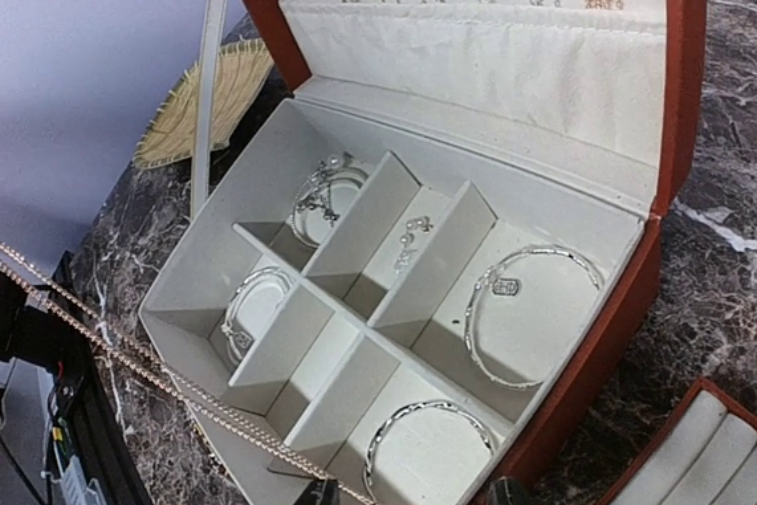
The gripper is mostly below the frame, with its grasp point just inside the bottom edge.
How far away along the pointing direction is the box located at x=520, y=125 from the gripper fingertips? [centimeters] ~11.6 cm
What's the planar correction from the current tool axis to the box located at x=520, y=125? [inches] Right by 1.7 in and up by 2.6 in
